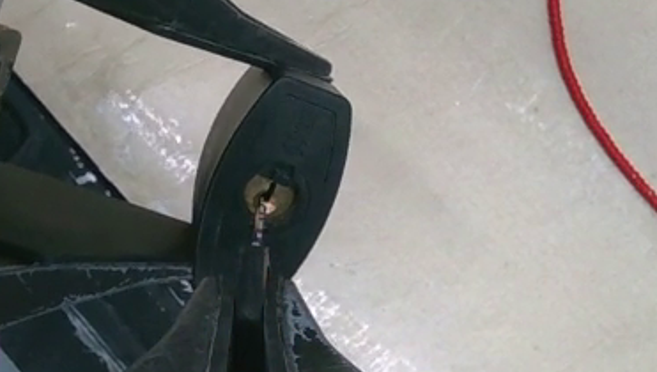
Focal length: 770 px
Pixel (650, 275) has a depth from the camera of 375 mm.
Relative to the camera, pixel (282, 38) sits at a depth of 184 mm.
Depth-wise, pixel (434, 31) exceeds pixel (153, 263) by 186 mm.
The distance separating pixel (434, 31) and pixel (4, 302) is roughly 265 mm.
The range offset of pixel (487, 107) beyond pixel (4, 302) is 217 mm.
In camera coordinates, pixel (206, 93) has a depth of 392 mm.
